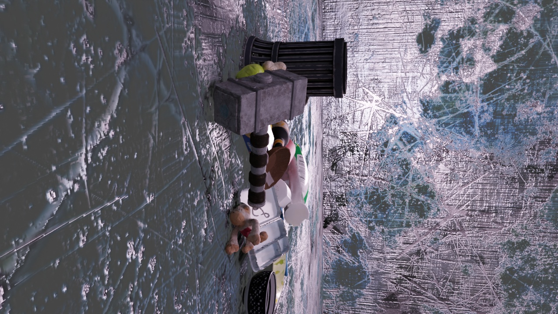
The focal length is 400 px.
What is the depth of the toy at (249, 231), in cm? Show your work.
Opposite edges: (245, 203), (245, 253)
True size ≈ 10.2 cm
Apparent size = 253 - 203 = 50 px
Distance from the camera = focal length × true size / apparent size = 400 × 10.2 / 50 = 81.6 cm
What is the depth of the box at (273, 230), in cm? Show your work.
Opposite edges: (246, 188), (260, 271)
True size ≈ 20.0 cm
Apparent size = √((260 - 246)² + (271 - 188)²) = 84 px
Distance from the camera = focal length × true size / apparent size = 400 × 20.0 / 84 = 95.2 cm
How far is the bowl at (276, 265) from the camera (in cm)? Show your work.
Opposite edges: (269, 224), (276, 304)
True size ≈ 22.0 cm
Apparent size = √((276 - 269)² + (304 - 224)²) = 80 px
Distance from the camera = focal length × true size / apparent size = 400 × 22.0 / 80 = 110.0 cm
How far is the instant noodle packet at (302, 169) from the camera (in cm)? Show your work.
Opposite edges: (295, 142), (306, 202)
True size ≈ 21.8 cm
Apparent size = √((306 - 295)² + (202 - 142)²) = 61 px
Distance from the camera = focal length × true size / apparent size = 400 × 21.8 / 61 = 143.0 cm
